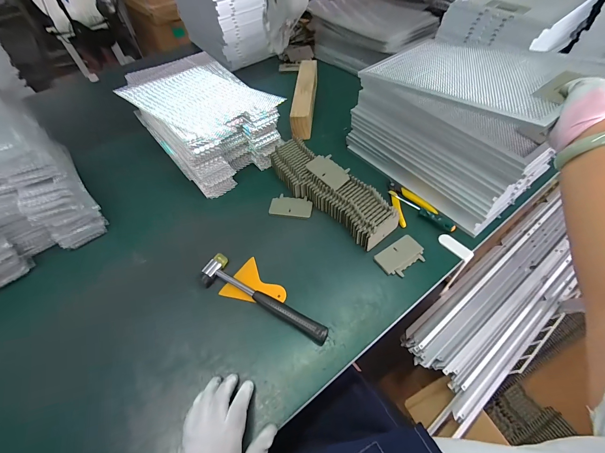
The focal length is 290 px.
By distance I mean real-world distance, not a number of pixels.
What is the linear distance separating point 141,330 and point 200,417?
0.590ft

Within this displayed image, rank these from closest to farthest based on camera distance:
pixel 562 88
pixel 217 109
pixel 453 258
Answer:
pixel 562 88
pixel 453 258
pixel 217 109

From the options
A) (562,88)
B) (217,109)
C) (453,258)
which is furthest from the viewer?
(217,109)

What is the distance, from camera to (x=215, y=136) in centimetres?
54.5

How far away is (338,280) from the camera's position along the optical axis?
1.635 feet

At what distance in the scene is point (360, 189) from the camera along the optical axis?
55.0cm

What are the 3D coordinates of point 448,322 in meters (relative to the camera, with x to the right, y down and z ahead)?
(0.301, 0.198, 0.589)

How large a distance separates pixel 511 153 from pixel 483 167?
0.163ft

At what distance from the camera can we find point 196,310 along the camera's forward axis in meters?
0.48

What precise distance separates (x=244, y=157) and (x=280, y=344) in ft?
1.38

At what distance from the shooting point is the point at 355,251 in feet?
1.72

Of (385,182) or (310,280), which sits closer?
(310,280)

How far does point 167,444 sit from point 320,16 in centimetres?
106.3

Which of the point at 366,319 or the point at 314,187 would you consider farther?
the point at 314,187

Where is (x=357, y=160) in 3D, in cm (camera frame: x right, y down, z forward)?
(12.7, -15.5, 66.3)

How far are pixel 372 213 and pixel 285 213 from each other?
17.5cm

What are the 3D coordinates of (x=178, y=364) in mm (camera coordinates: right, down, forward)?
(-186, 207, 427)

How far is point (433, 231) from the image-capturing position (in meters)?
0.53

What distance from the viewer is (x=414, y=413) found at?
575mm

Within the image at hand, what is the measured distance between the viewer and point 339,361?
0.42 meters

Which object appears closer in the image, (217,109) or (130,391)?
(130,391)

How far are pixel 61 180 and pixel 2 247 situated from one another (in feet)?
0.48

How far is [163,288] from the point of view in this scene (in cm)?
49.6
